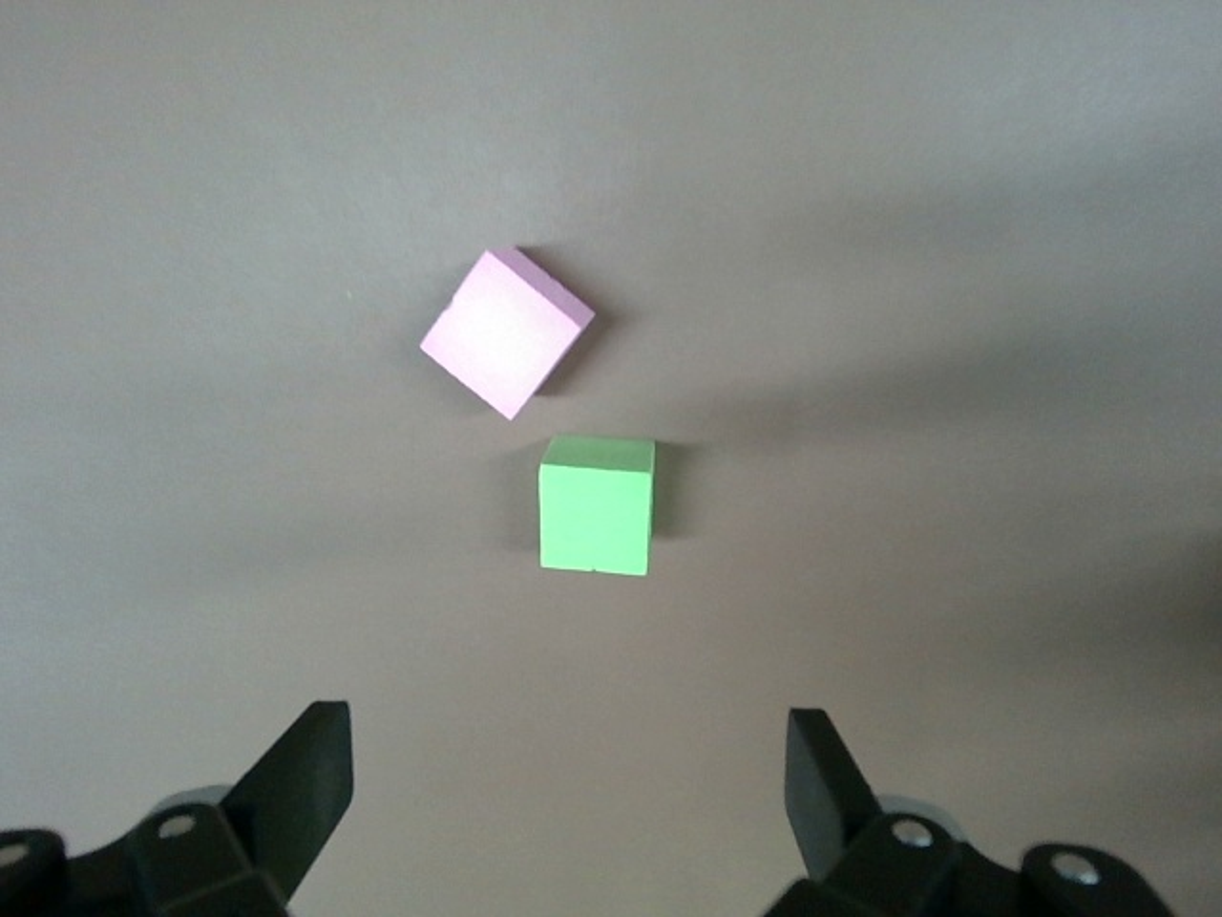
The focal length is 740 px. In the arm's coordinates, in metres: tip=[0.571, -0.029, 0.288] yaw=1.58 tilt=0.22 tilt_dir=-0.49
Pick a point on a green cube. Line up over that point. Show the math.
Green cube: pixel (596, 478)
Going straight down, the gripper lands at: (645, 452)
Error right in the image ≈ -0.025 m
Error up in the image ≈ -0.009 m
Image right, in the arm's axes = (cos(yaw), sin(yaw)) = (cos(1.58), sin(1.58)) = (-0.009, 1.000)
Image up, in the arm's axes = (-sin(yaw), cos(yaw)) = (-1.000, -0.009)
Move = error right * image right + error up * image up = -0.025 * (-0.009, 1.000) + (-0.009) * (-1.000, -0.009) = (0.009, -0.025) m
Goal = tip + move = (0.571, -0.029) + (0.009, -0.025) = (0.580, -0.054) m
Distance to move = sqrt(0.009^2 + (-0.025)^2) = 0.027 m
Already lined up (within 0.02 m)? 0.027 >= 0.02, so no
